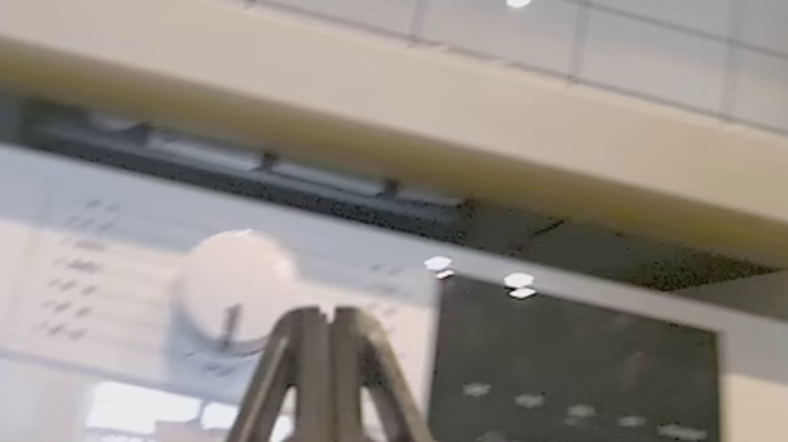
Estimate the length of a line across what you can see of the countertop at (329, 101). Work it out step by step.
True span: about 5.8 cm
Endpoints: (317, 157), (346, 29)
Span in the image = sqrt((346 - 317)^2 + (157 - 29)^2) = 131 px
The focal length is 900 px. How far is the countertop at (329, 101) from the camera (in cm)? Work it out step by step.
Depth = focal length * true span / span in the image = 900 * 5.8 / 131 = 39.8 cm
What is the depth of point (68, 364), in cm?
37.9
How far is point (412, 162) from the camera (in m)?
0.404
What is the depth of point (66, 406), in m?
0.375
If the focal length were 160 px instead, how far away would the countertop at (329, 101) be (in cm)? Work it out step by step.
Depth = focal length * true span / span in the image = 160 * 5.8 / 131 = 7.1 cm
